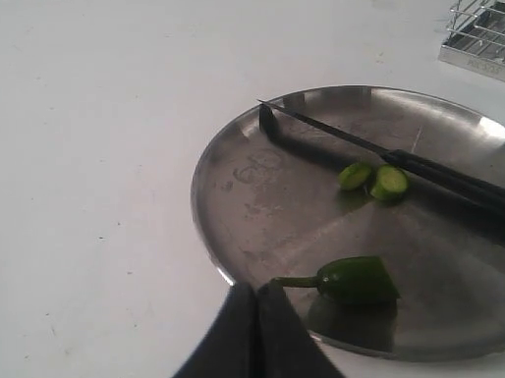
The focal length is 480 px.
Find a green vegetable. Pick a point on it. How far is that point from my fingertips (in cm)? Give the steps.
Where the fingertips would meet: pixel (256, 319), depth ≈ 12.0 cm
Green vegetable: pixel (353, 281), depth ≈ 26.3 cm
Forward = object depth - fingertip depth = 26.3 - 12.0 = 14.3 cm
Right of the fingertips ≈ 5.4 cm
Down from the fingertips ≈ 1.8 cm
Distance = sqrt(forward^2 + right^2 + down^2) = sqrt(14.3^2 + 5.4^2 + 1.8^2) = 15.4 cm
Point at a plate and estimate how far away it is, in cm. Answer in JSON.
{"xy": [479, 281], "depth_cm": 28.2}
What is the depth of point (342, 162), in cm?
36.6
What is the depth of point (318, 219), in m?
0.319
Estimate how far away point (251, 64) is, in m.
0.502
